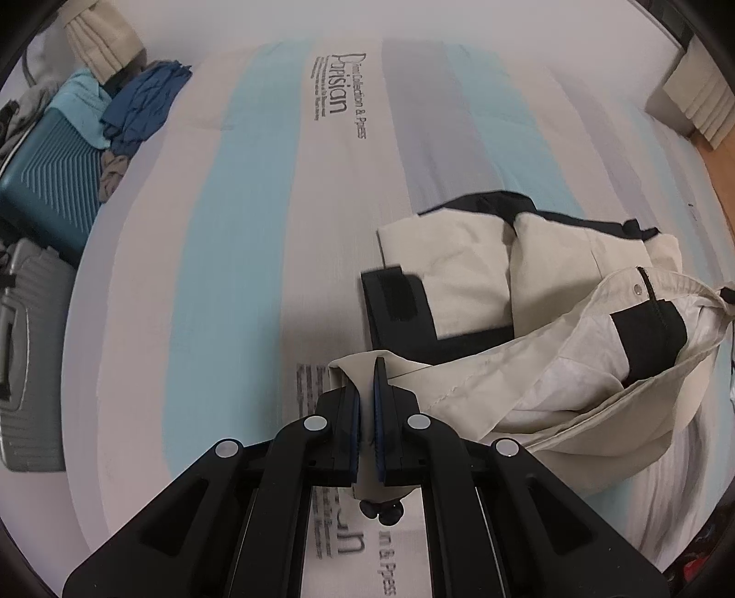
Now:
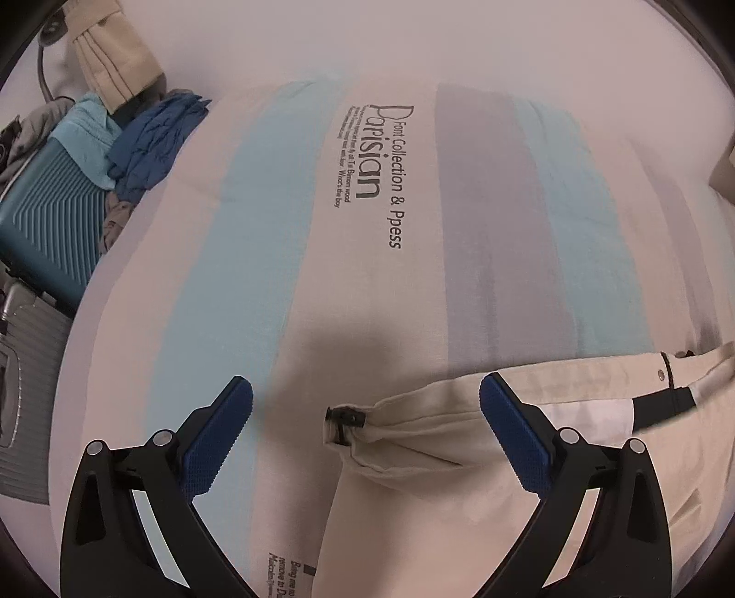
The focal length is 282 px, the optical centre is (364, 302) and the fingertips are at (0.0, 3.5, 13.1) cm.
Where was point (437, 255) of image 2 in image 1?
[392, 141]
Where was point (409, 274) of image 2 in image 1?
[373, 154]
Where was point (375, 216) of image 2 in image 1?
[345, 123]
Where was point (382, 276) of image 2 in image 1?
[354, 156]
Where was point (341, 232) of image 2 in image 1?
[321, 137]
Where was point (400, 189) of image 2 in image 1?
[361, 105]
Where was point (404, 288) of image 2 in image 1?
[371, 162]
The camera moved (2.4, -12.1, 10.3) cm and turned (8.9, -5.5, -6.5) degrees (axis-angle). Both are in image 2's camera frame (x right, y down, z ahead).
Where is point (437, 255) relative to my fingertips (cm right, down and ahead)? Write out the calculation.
In image 1: (392, 141)
Lens distortion: too large to triangulate
Estimated depth ~ 29.2 cm
Right of the camera ~ 7.8 cm
Down from the camera ~ -5.1 cm
From the fingertips = (right, down, depth) - fingertips = (7.8, -5.1, 29.2) - (0.0, 3.5, 13.1) = (7.8, -8.6, 16.1) cm
Between the fingers? no
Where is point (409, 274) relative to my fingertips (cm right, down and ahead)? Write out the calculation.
In image 1: (373, 154)
Lens distortion: too large to triangulate
Estimated depth ~ 28.5 cm
Right of the camera = (x - centre x) * depth / focal length = (409 - 364) * 28.5 / 282 = 4.5 cm
Down from the camera = (y - centre y) * depth / focal length = (274 - 302) * 28.5 / 282 = -2.8 cm
From the fingertips = (right, down, depth) - fingertips = (4.5, -2.8, 28.5) - (0.0, 3.5, 13.1) = (4.5, -6.3, 15.4) cm
Between the fingers? no
